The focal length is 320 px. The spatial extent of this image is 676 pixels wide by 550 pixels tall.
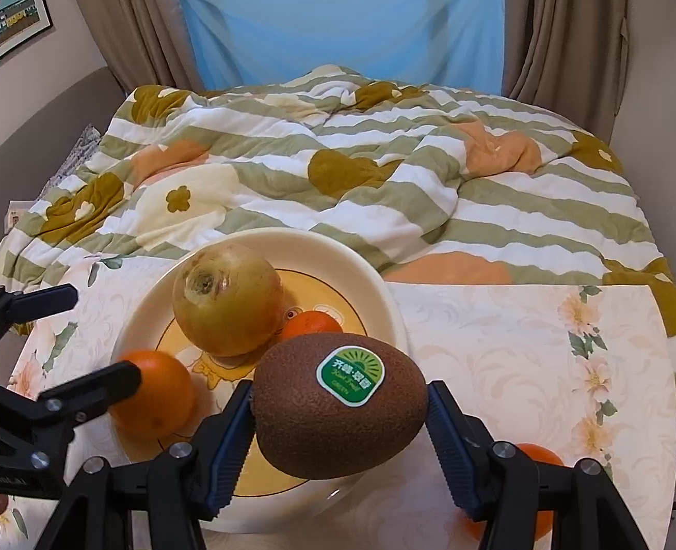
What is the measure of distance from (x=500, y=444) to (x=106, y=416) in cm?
27.0

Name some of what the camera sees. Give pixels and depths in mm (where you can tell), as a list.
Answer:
- blue window covering (340,21)
- kiwi (340,409): 87 mm
- striped floral quilt (366,171): 571 mm

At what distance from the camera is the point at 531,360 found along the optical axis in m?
0.18

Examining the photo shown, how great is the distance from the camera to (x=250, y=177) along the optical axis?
62.5 centimetres

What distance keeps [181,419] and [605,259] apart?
61.2 cm

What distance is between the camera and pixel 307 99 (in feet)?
2.79

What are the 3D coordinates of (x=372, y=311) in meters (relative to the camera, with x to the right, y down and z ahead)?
(0.021, 0.022, 0.191)

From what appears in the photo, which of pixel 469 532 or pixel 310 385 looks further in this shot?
pixel 469 532

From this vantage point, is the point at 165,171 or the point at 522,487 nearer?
the point at 522,487

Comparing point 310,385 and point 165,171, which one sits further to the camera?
point 165,171

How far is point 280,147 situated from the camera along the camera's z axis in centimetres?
68.1

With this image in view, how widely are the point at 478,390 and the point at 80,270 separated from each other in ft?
1.46

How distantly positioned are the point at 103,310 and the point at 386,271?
1.188 ft

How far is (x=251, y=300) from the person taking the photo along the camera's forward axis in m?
0.17

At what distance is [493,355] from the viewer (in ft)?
0.61

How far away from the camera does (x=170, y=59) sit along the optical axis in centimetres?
101.0

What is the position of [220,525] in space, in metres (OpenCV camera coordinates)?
(-0.059, 0.121, 0.111)

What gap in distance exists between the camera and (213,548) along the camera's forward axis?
0.416ft
